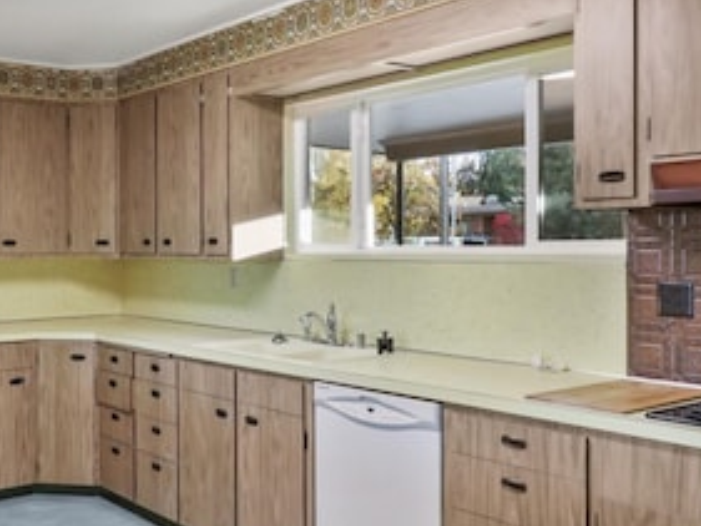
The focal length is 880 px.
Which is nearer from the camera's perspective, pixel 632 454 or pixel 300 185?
pixel 632 454

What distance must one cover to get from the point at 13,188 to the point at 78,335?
101 cm

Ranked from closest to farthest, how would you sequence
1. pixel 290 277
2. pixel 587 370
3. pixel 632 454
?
pixel 632 454
pixel 587 370
pixel 290 277

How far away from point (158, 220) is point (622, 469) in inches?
124

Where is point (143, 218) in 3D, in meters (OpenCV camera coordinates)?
(-1.22, -0.26, 5.06)

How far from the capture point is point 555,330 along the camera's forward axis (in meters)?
3.35

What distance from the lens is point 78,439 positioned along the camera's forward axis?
483cm

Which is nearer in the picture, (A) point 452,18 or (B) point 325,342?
(A) point 452,18

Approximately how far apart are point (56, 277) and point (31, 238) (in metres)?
0.51

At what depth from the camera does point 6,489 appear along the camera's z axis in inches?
185

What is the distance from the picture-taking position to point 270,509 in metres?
3.66

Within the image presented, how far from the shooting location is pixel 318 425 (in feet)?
11.2

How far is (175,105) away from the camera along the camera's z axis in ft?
15.7

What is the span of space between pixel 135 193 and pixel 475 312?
7.85ft

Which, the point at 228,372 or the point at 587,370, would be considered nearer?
the point at 587,370

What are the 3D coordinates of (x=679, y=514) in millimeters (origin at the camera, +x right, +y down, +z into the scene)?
(833, 647, 2373)

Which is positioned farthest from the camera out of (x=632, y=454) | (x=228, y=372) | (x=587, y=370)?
(x=228, y=372)

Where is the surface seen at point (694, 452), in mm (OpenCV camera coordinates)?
(859, 480, 2346)

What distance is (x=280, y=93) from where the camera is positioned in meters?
4.33

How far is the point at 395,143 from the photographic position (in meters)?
4.12

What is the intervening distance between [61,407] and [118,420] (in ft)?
1.38

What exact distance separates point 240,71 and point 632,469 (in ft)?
8.94

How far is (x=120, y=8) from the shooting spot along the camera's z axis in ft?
13.2
